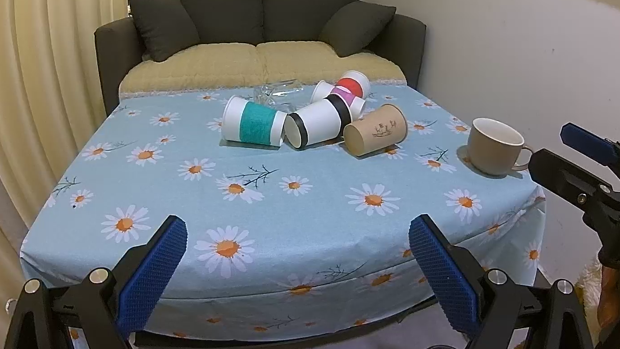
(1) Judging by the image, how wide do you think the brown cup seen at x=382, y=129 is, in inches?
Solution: The brown cup seen at x=382, y=129: about 2.2 inches.
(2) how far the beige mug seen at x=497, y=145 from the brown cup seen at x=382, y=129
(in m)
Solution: Roughly 0.186 meters in a straight line.
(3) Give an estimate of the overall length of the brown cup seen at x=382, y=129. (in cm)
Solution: close to 10.4 centimeters
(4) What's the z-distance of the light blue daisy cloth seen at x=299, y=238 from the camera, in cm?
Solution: 27.6 centimeters from the camera.
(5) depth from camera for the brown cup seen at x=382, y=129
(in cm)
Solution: Estimated at 40.4 centimeters.
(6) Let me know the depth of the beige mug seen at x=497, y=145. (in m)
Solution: Roughly 0.343 meters from the viewpoint.
